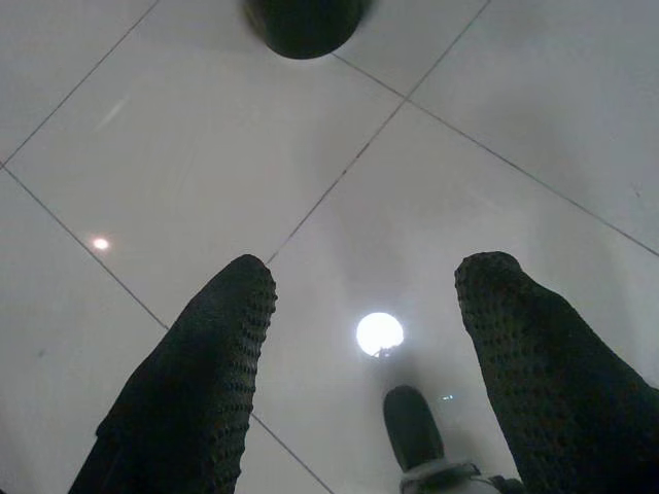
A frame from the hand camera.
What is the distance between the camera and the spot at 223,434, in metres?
0.067
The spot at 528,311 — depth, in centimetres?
7.2
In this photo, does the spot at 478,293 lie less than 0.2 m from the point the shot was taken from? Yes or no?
yes
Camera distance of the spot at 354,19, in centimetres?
72.7
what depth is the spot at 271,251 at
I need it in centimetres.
67.6
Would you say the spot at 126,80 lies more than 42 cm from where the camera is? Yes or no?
yes
